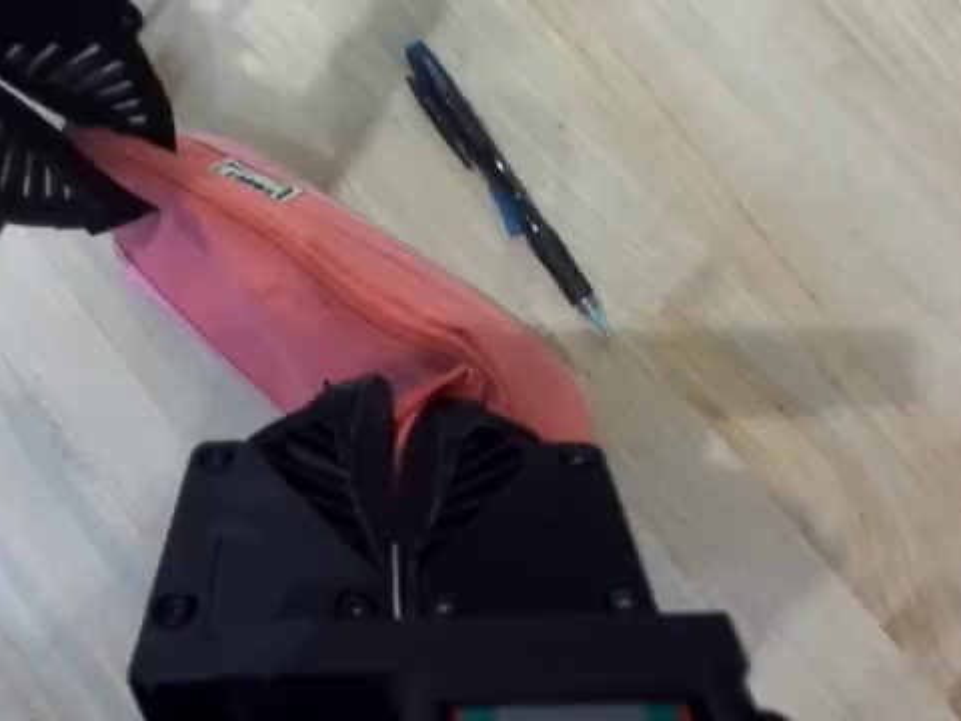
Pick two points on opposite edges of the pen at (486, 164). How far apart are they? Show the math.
Actual size ~ 14.4 cm
Edges: (407, 49), (603, 334)
Size in pixels = sqrt((603 - 407)**2 + (334 - 49)**2) = 346 px
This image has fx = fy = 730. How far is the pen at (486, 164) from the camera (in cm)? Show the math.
Distance from the camera = focal length * actual size / size in pixels = 730 * 14.4 / 346 = 30.4 cm
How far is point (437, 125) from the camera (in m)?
0.31
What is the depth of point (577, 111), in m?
0.30
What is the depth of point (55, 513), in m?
0.35
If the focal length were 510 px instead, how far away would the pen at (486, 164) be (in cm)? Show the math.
Distance from the camera = focal length * actual size / size in pixels = 510 * 14.4 / 346 = 21.2 cm
